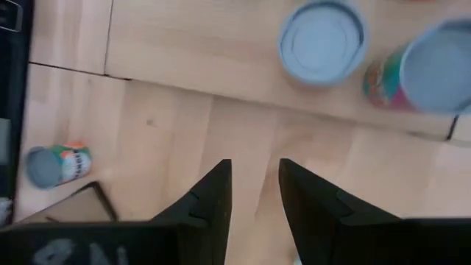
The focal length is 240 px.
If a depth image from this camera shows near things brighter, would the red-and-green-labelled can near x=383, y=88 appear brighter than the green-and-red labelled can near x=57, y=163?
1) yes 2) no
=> 1
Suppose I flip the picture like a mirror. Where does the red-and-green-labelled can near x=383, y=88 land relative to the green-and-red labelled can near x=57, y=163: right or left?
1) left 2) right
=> 1
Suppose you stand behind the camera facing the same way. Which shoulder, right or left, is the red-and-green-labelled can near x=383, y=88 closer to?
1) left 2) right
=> 2
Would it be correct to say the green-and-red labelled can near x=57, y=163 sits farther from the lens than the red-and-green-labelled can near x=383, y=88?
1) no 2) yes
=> 2
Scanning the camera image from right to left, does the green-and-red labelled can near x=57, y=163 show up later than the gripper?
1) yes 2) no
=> 1
